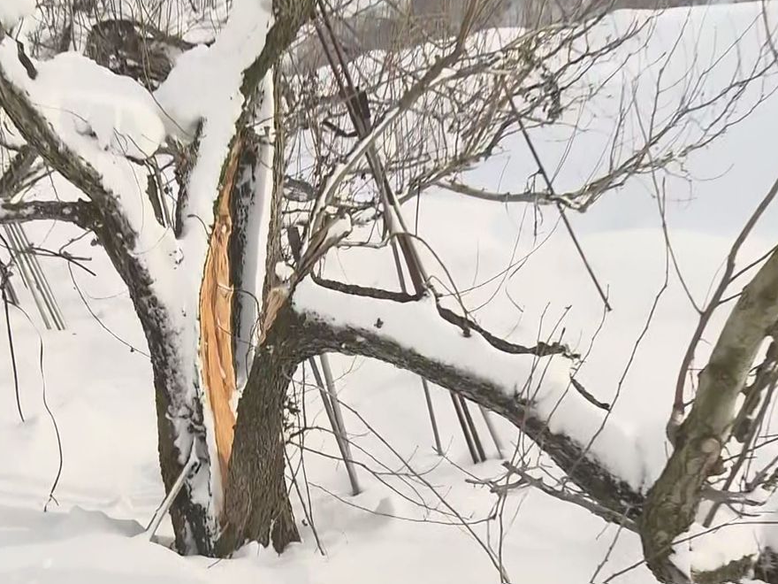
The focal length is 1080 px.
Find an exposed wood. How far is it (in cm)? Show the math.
Position in the image: (220, 319)
Edges: (220, 476), (240, 138)
Apparent size = sqrt((240 - 220)^2 + (476 - 138)^2) = 339 px
Actual size ≈ 123.8 cm
Distance = focal length * actual size / apparent size = 1080 * 123.8 / 339 = 394.4 cm
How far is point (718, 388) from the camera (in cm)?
287.1
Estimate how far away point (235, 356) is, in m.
4.163
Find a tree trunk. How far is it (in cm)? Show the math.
Position in the image: (263, 446)
Edges: (251, 540), (285, 305)
Apparent size = sqrt((285 - 251)^2 + (540 - 305)^2) = 237 px
Actual size ≈ 86.8 cm
Distance = focal length * actual size / apparent size = 1080 * 86.8 / 237 = 395.5 cm
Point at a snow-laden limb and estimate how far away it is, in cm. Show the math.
Position in the image: (484, 382)
Edges: (299, 283), (645, 474)
Apparent size = sqrt((645 - 299)^2 + (474 - 283)^2) = 395 px
Actual size ≈ 123.7 cm
Distance = focal length * actual size / apparent size = 1080 * 123.7 / 395 = 338.2 cm
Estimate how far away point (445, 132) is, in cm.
491.8
